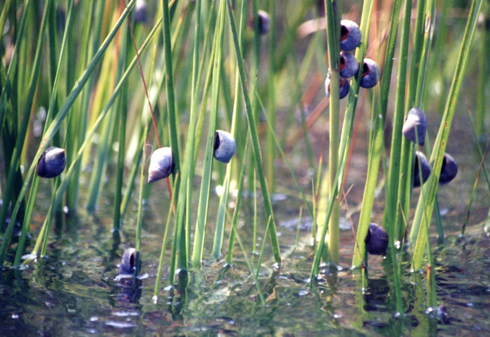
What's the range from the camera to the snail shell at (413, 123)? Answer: 40.4 centimetres
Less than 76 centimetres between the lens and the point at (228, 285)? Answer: Yes
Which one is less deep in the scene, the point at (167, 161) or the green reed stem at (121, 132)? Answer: The point at (167, 161)
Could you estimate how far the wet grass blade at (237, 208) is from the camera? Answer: 43.7 centimetres
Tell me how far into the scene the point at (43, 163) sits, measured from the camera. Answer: 43.4 centimetres
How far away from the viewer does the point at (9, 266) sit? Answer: 45.4 centimetres
